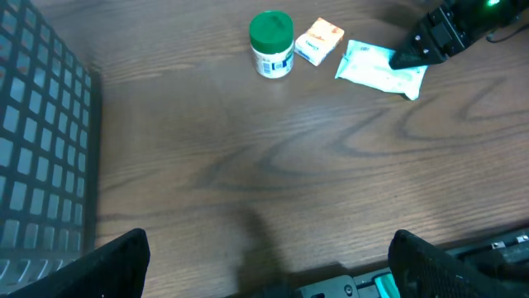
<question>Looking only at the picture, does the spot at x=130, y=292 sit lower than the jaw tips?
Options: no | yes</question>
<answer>yes</answer>
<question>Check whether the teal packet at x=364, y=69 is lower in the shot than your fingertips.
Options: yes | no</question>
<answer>no</answer>
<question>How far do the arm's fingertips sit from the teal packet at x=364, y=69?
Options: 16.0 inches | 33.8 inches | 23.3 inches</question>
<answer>16.0 inches</answer>
